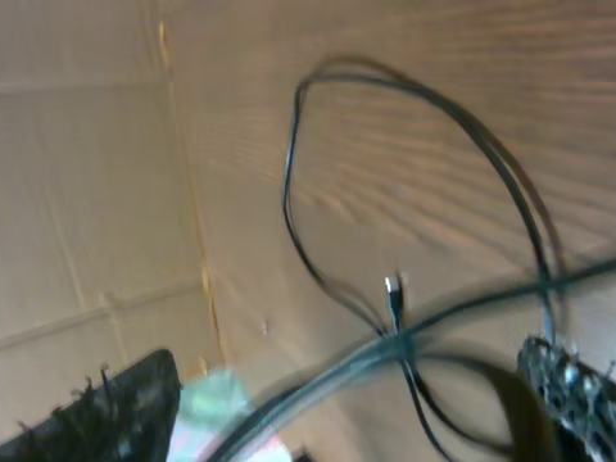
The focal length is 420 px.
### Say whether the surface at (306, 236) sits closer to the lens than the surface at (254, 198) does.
Yes

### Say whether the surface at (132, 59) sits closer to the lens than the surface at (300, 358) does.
No

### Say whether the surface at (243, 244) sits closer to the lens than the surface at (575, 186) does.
No

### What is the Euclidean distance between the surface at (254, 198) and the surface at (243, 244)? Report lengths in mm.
About 107 millimeters

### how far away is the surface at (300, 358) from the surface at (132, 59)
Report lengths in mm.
About 545 millimeters

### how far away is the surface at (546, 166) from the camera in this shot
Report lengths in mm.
About 183 millimeters

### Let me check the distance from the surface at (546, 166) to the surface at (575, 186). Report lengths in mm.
About 16 millimeters

